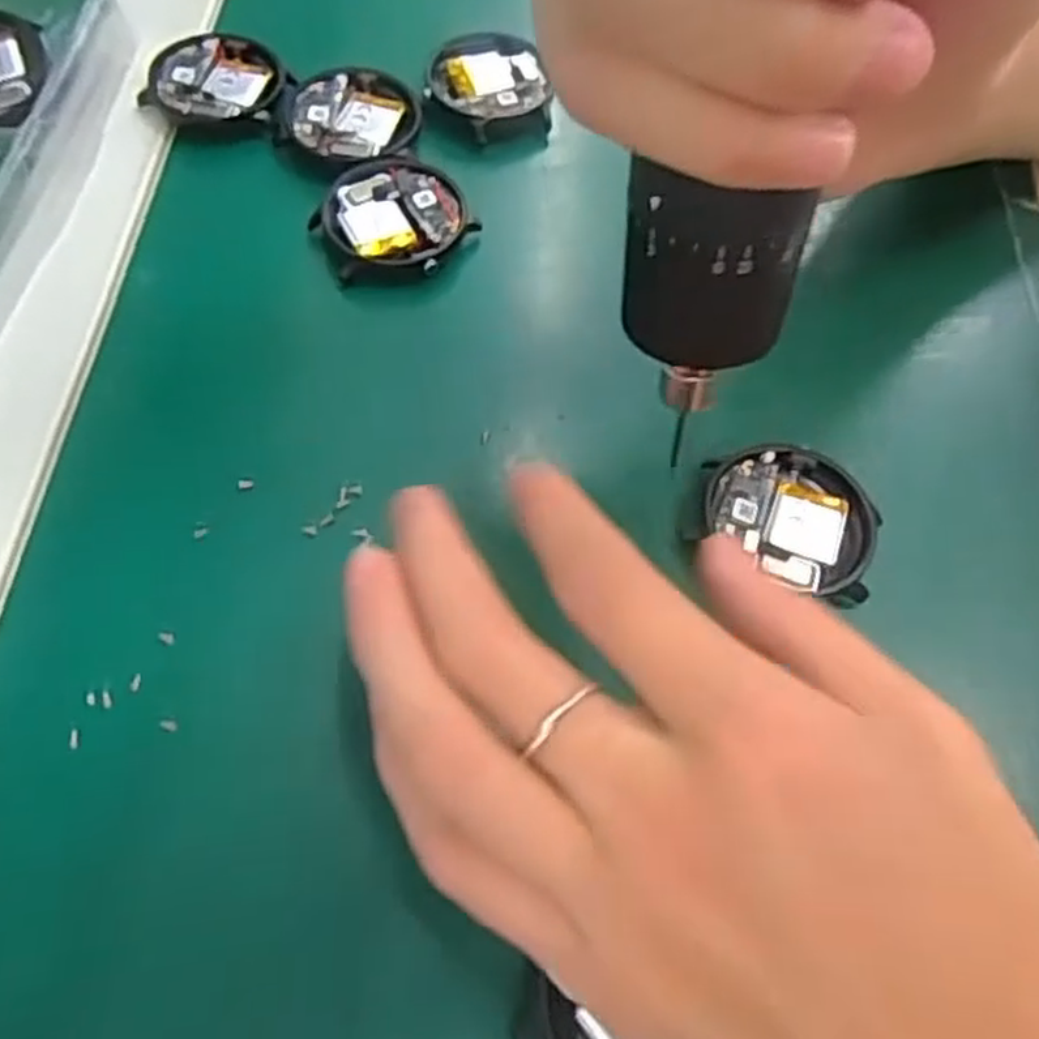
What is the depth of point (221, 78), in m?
0.315
